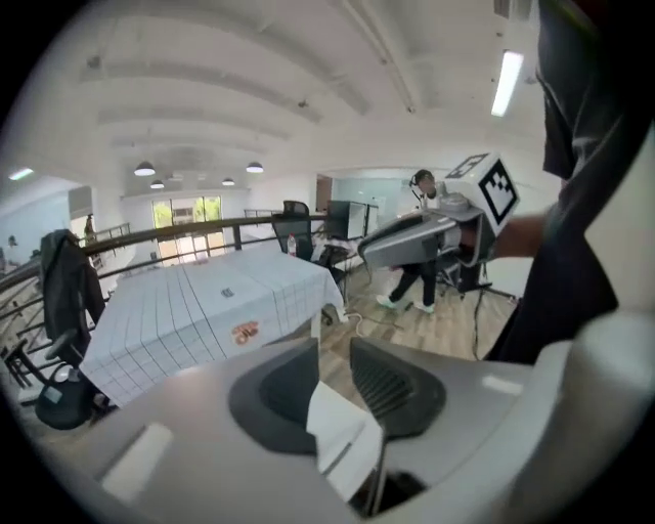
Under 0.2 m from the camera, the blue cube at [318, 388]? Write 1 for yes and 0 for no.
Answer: no blue cube in this image
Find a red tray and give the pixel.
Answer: not in frame
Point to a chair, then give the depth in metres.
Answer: [294, 227], 1.51 m
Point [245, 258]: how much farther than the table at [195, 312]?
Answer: roughly 0.57 m
